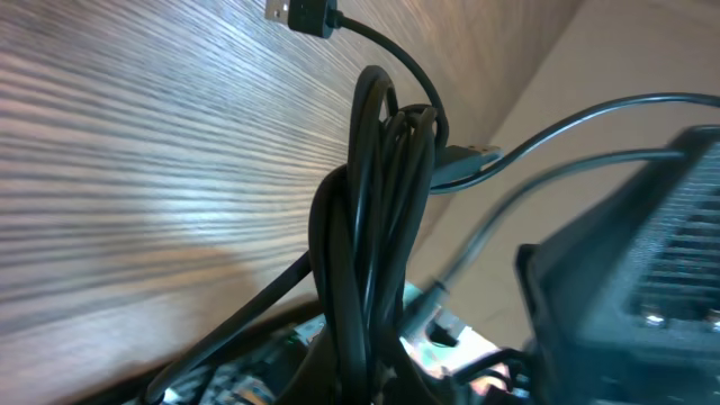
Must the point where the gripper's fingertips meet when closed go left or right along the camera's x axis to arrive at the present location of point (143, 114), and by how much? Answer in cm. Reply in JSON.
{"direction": "left", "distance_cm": 10.2}

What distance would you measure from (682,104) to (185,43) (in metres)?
0.860

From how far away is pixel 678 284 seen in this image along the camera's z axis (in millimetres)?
124

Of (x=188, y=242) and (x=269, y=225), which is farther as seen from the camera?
(x=269, y=225)

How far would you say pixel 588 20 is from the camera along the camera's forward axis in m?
0.738

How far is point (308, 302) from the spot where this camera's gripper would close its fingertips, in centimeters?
41.9

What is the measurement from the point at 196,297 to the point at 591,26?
868 millimetres

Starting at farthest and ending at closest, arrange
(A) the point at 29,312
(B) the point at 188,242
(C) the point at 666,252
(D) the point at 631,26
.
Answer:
(D) the point at 631,26, (B) the point at 188,242, (A) the point at 29,312, (C) the point at 666,252

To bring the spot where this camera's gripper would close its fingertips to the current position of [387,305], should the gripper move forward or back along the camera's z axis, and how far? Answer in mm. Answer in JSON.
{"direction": "back", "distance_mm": 18}

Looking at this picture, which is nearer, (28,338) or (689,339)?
(689,339)

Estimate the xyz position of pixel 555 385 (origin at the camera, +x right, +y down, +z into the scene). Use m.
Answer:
(0.074, 0.070, 0.138)

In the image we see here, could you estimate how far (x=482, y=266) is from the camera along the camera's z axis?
841 mm

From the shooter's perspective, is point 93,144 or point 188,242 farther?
point 188,242

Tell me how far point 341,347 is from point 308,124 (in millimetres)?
227

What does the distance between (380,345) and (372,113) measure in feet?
0.172

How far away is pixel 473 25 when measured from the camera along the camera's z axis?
393 mm

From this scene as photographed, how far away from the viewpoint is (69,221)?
17.3 cm

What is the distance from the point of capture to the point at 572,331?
13.4 centimetres

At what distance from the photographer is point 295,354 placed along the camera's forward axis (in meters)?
0.411

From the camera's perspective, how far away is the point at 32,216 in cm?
15.9

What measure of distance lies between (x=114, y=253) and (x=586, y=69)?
0.862 metres

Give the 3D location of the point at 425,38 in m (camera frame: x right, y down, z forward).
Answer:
(0.060, -0.151, 0.333)

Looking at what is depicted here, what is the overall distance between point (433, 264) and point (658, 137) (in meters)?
0.521

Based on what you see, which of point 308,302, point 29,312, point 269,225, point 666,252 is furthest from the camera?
point 308,302

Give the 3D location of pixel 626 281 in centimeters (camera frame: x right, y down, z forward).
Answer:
(9.2, 2.7, 12.5)

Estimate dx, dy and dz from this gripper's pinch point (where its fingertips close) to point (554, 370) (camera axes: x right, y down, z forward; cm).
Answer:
(7.6, 3.1, 4.5)

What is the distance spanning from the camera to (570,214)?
759 millimetres
